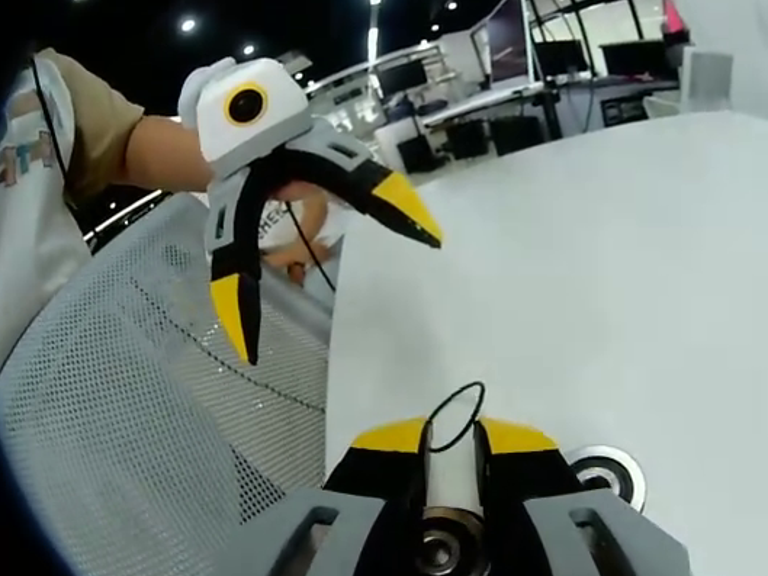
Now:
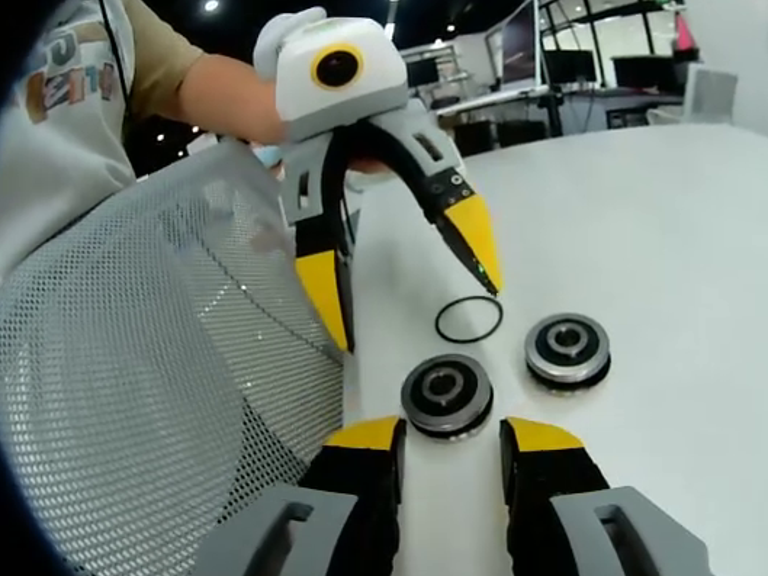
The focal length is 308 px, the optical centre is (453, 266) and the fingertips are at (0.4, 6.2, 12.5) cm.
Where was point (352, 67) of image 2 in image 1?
[258, 102]
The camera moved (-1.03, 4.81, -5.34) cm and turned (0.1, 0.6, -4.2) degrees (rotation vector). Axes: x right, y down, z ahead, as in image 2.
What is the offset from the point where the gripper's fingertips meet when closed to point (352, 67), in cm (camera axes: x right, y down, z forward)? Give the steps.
Match in image 1: (258, 102)
Lens distortion: too large to triangulate
Depth ≈ 13.4 cm
Right of the camera ≈ -5.5 cm
Down from the camera ≈ -10.8 cm
Offset = (right, down, depth) − fingertips = (-5.5, -10.8, 13.4) − (0.4, 6.2, 12.5) = (-5.9, -17.0, 0.9) cm
Would the fingertips close on that exact spot? no
